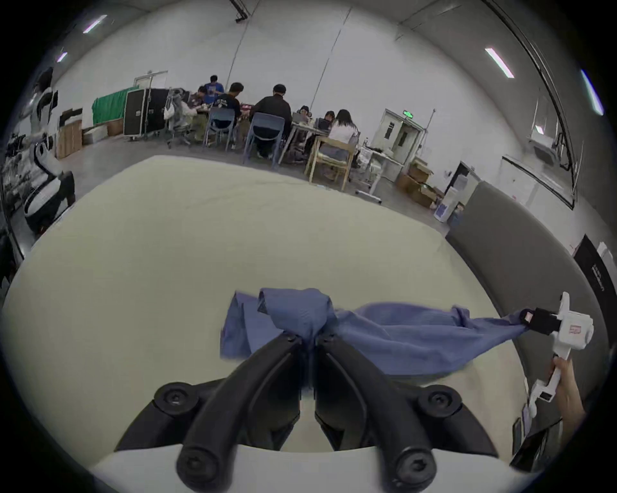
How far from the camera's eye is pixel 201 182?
2.075 feet

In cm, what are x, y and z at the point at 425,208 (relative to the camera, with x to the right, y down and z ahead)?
(333.9, -112.7, 446.8)

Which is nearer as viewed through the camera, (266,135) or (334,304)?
(334,304)

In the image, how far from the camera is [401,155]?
5.261 metres

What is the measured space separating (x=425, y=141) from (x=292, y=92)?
14.578ft

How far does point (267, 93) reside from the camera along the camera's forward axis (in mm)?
3803

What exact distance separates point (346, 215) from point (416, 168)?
18.640 ft

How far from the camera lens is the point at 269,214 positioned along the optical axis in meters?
0.579

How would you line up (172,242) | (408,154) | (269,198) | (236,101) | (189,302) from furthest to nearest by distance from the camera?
(408,154), (236,101), (269,198), (172,242), (189,302)

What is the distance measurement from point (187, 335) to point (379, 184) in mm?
5255

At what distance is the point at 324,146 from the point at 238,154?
1.567 meters

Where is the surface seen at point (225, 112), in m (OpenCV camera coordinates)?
(-1.251, -2.029, 2.073)

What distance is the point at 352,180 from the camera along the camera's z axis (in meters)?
3.624

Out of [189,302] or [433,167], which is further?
[433,167]

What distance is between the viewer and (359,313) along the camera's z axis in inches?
14.33

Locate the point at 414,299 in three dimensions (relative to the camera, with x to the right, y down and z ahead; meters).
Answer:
(0.309, 0.152, 0.466)

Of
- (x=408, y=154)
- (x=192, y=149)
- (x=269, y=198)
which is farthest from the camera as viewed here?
(x=408, y=154)

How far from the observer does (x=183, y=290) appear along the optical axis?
286 millimetres

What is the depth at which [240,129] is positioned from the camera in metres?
2.666

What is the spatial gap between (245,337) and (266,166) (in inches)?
110.41

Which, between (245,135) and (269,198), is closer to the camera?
(269,198)

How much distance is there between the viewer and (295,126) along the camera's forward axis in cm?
254.2

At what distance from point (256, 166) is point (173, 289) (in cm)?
263.6
